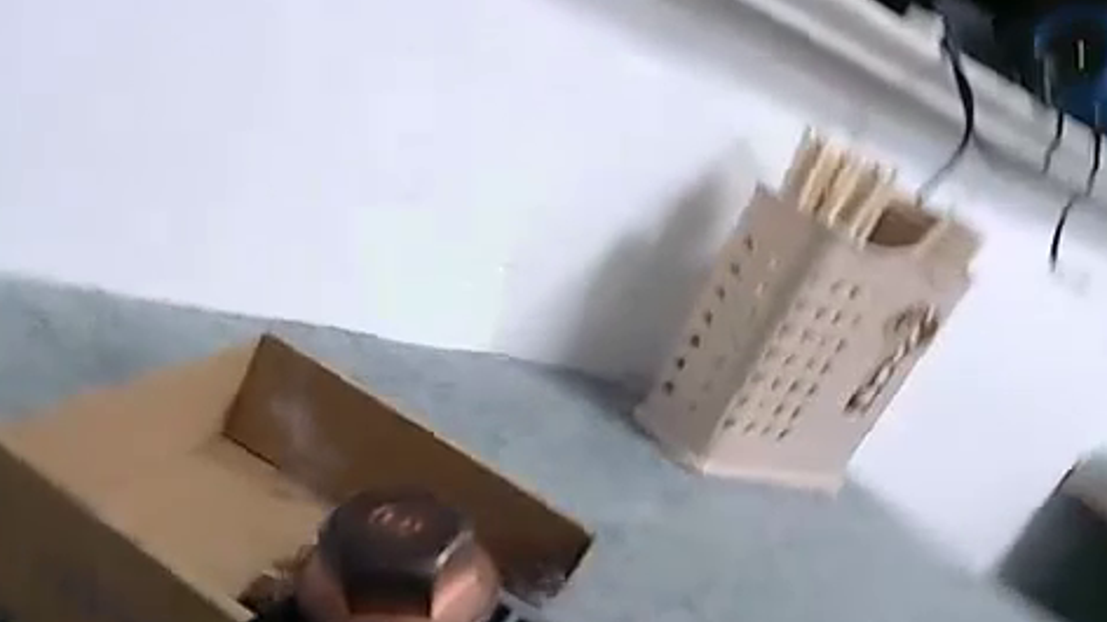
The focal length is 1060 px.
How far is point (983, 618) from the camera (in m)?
0.608
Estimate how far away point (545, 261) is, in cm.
62.3
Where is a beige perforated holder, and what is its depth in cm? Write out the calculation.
Location: (810, 339)
Opposite edges: (707, 472), (895, 189)
Apparent size = sqrt((895 - 707)^2 + (472 - 189)^2) = 340 px
Physical size: about 19.6 cm
Depth = focal length * physical size / apparent size = 1060 * 19.6 / 340 = 61.1 cm
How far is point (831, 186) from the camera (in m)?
0.615
